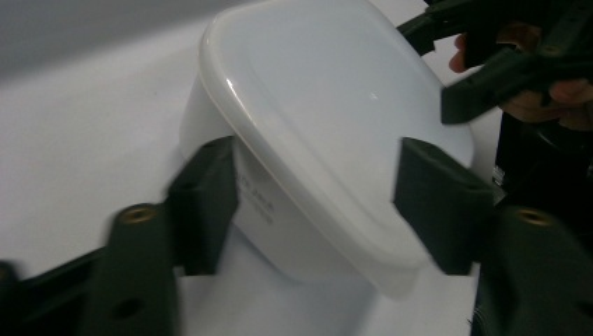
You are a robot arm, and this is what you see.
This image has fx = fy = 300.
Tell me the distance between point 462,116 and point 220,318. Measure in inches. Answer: 5.6
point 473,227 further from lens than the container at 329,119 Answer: No
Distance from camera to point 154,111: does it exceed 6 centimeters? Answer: Yes
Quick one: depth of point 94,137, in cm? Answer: 13.5
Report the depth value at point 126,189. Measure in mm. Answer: 131
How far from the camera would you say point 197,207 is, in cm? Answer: 6.9
